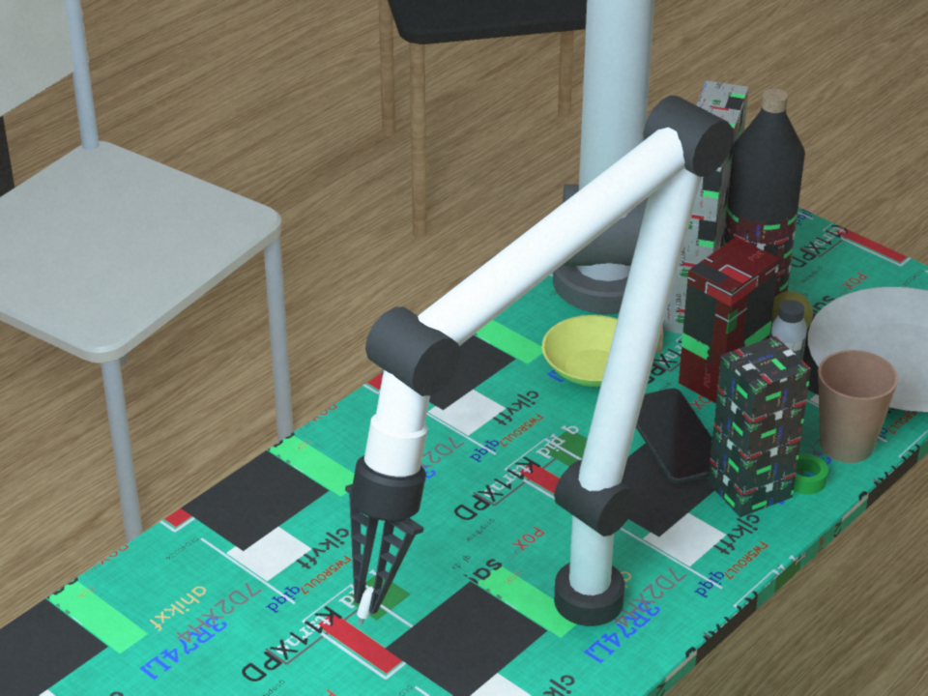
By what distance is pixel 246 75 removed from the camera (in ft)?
14.378

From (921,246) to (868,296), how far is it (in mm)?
1372

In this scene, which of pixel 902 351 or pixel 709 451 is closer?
pixel 709 451

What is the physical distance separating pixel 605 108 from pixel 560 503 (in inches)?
22.51

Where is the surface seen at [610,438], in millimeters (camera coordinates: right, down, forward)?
(147, 91, 2001)

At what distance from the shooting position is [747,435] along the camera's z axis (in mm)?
2190

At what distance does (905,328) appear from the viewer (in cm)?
253.4

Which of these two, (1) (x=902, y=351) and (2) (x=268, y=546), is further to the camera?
(1) (x=902, y=351)

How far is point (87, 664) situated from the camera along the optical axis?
2085 mm

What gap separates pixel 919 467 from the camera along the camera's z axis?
3.371m

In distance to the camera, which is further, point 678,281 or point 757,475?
point 678,281

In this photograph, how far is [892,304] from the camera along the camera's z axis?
8.391 feet

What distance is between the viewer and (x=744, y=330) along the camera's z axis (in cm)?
237.8

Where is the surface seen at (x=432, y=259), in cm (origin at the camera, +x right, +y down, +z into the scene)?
(-6.1, -17.1, 384.1)

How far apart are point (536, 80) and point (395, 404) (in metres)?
2.704

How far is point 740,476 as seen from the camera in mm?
2231

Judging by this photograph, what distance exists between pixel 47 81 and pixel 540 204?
1171mm
